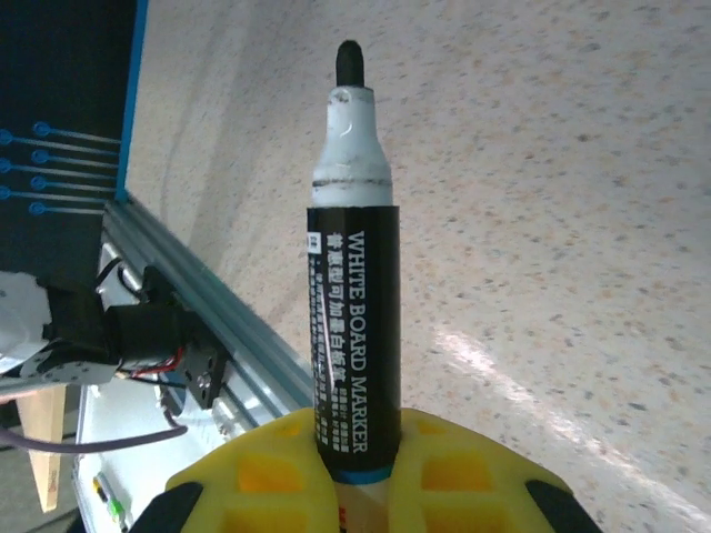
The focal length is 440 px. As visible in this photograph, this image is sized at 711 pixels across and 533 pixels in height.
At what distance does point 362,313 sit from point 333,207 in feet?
0.06

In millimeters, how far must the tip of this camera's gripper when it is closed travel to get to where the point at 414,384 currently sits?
160

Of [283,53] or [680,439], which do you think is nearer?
[680,439]

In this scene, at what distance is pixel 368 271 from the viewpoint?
6.6cm

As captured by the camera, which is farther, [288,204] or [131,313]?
[131,313]

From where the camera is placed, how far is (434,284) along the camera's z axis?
0.774ft

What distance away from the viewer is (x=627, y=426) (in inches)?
6.73

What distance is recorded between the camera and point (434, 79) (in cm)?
23.3

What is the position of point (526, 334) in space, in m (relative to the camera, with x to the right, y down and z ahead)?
(0.078, 0.029, 0.200)

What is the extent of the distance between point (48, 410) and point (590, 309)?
1.02 metres

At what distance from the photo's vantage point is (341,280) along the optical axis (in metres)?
0.07

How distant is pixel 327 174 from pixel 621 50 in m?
0.17

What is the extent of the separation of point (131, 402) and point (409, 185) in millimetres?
548

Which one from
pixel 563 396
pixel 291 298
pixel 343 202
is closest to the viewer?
pixel 343 202

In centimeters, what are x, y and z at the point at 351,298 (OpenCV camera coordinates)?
(-0.1, 0.4, 6.6)

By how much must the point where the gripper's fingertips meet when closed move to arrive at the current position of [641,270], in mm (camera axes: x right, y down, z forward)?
(109, -35, 74)

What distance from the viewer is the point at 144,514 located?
0.06 m

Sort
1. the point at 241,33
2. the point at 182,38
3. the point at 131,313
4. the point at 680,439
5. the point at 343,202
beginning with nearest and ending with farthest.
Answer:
the point at 343,202
the point at 680,439
the point at 241,33
the point at 131,313
the point at 182,38

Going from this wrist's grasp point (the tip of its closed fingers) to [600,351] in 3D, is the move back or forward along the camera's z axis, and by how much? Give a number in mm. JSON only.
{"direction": "forward", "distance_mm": 84}

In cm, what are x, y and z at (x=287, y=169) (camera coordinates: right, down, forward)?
(-5.3, -7.7, 33.0)

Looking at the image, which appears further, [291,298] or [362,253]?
[291,298]

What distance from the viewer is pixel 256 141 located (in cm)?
36.0

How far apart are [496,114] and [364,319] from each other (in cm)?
17.7

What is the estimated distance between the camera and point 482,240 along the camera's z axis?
0.706 feet

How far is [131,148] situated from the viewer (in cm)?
58.2

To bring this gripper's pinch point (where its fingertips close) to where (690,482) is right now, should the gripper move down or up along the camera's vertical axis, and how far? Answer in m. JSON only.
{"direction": "down", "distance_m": 0.042}

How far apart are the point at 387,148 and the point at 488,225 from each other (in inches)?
3.25
